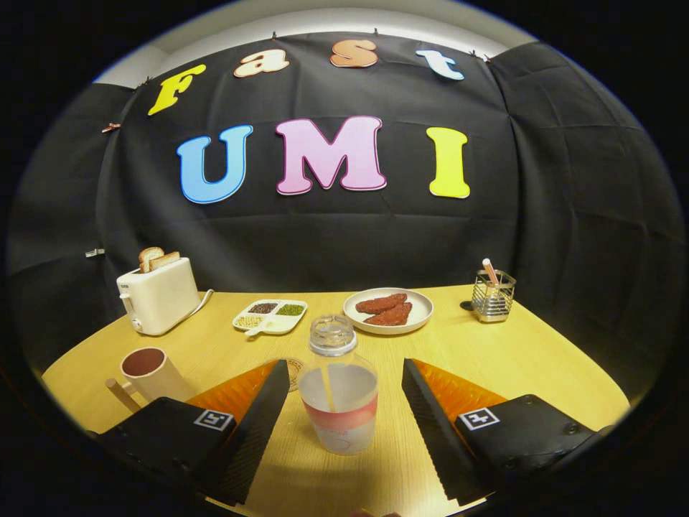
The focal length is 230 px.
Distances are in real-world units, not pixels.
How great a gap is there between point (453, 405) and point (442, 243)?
718mm

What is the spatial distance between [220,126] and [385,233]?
0.734m

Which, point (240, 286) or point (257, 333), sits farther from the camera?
point (240, 286)

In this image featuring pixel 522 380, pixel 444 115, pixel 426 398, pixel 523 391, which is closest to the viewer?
pixel 426 398

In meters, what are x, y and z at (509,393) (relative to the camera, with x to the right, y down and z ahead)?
(0.224, 0.207, 0.205)

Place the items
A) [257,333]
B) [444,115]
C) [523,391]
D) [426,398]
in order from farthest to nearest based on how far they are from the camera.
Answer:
[444,115], [257,333], [523,391], [426,398]

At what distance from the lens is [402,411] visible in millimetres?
222

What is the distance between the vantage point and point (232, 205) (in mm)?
685

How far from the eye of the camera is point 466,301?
52.1cm

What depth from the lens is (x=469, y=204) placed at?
703 mm

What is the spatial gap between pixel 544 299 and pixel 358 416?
886mm

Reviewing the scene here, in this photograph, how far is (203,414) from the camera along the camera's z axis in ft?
0.196

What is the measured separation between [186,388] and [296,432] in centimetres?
14.8

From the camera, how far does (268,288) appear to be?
2.442ft

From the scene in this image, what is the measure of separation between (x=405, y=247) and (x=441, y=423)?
689 millimetres

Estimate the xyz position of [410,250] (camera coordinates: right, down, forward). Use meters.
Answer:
(0.209, -0.029, 0.729)

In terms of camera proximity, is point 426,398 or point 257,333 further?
point 257,333

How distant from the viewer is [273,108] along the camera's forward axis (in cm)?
62.1

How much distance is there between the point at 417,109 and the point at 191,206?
876 millimetres

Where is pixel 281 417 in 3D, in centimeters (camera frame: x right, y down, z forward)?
(-7.9, 22.0, 21.6)

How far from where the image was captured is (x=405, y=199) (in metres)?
0.696

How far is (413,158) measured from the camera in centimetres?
67.0

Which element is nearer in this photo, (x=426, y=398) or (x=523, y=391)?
(x=426, y=398)
